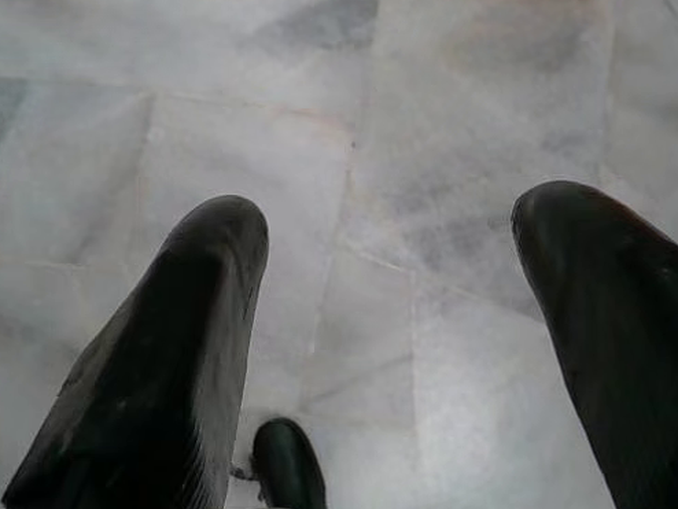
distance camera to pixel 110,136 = 28.0 inches.
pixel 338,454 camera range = 25.7 inches.
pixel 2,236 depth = 27.1 inches.
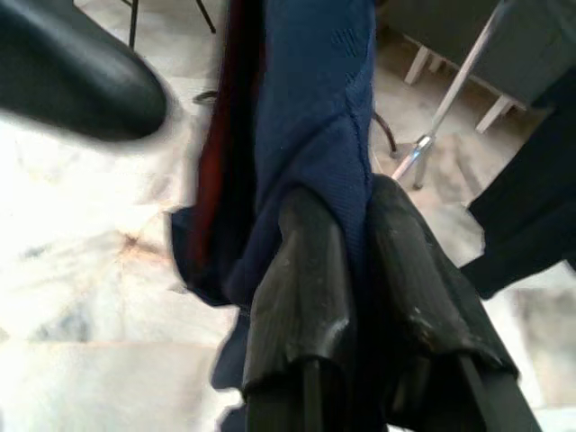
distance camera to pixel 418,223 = 2.7 inches.
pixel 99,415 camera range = 26.6 inches.
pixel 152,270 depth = 34.1 inches.
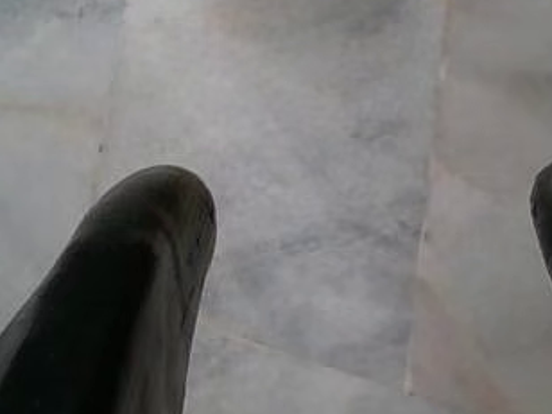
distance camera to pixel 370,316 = 26.5 inches.
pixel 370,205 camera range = 27.1 inches.
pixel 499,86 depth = 27.8 inches.
